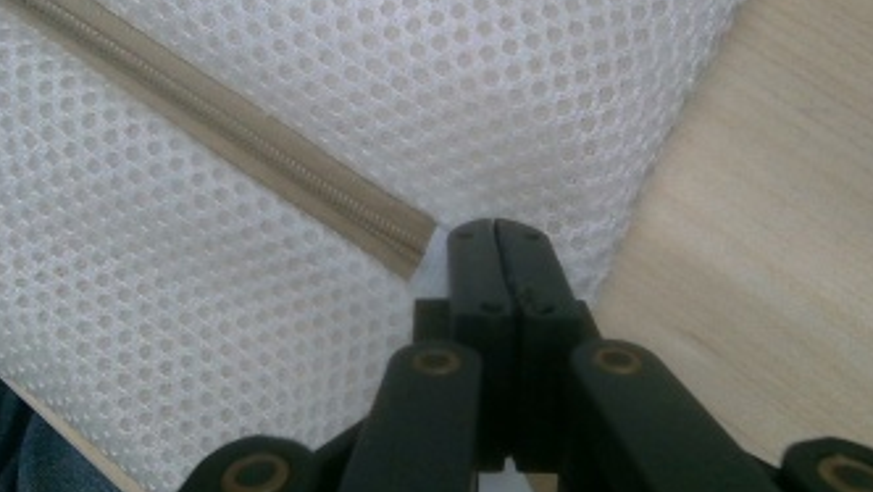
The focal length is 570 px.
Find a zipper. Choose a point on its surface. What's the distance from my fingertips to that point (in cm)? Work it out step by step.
Where the fingertips would meet: pixel (485, 264), depth ≈ 11.2 cm
Zipper: pixel (390, 227), depth ≈ 9.9 cm
Ahead = object depth - fingertip depth = 9.9 - 11.2 = -1.3 cm
Right of the fingertips ≈ -1.7 cm
Down from the fingertips ≈ -0.7 cm
Straight-line distance = sqrt(ahead^2 + right^2 + down^2) = sqrt((-1.3)^2 + (-1.7)^2 + (-0.7)^2) = 2.3 cm
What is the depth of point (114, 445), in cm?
10.0
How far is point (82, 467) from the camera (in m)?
0.182
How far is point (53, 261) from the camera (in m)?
0.104
